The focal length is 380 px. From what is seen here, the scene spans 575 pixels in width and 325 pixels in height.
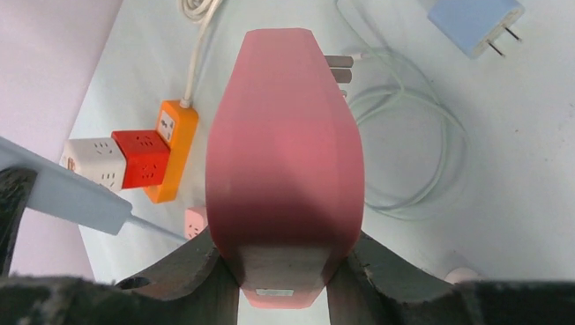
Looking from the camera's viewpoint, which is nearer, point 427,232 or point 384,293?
point 384,293

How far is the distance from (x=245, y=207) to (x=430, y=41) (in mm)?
265

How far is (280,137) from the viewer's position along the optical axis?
0.084m

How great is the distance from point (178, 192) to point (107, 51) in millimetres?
323

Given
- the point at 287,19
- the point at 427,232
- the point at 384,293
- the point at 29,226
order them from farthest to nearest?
the point at 29,226 → the point at 287,19 → the point at 427,232 → the point at 384,293

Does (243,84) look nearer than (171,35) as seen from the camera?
Yes

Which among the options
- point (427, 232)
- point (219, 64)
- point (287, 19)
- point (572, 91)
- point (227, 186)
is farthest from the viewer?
point (219, 64)

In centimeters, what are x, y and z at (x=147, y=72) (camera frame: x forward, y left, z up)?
(60.0, 22.2, 14.3)

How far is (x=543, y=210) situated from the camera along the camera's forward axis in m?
0.255

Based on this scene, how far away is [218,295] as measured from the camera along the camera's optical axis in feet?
0.279

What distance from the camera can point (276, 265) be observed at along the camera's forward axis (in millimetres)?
98

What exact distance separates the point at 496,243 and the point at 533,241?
2.3 centimetres

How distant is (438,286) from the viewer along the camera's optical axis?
0.244ft

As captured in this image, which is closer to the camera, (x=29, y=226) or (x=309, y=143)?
(x=309, y=143)

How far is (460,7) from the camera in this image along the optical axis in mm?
254

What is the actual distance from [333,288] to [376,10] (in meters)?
0.274

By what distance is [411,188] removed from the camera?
1.047 ft

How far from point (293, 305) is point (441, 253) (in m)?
0.199

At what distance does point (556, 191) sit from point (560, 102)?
58mm

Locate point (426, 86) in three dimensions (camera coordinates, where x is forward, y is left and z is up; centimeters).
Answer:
(30.1, -11.0, 6.0)

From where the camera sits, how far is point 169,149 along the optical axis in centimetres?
51.8

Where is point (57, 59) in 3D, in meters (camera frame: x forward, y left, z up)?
(0.681, 0.417, 0.187)

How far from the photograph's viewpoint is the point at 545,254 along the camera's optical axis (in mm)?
258
